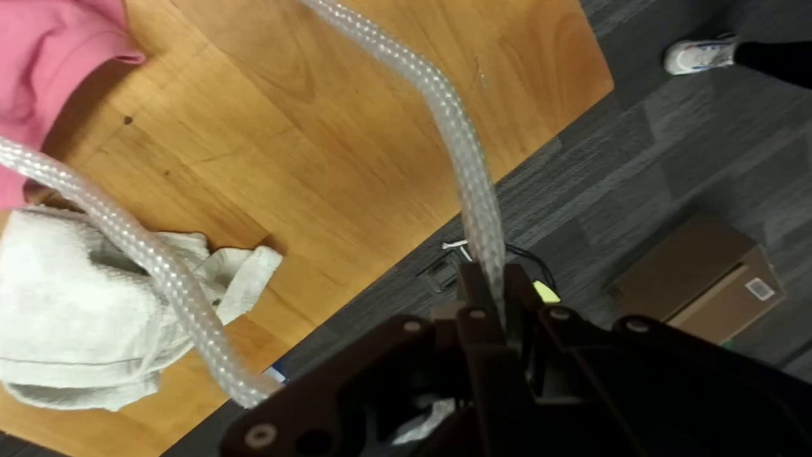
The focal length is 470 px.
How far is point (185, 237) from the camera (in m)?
0.36
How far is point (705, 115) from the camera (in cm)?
152.7
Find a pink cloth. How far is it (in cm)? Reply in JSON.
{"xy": [63, 35], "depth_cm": 26.8}
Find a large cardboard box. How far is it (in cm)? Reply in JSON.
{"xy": [700, 284], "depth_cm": 161.5}
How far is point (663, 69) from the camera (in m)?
1.40
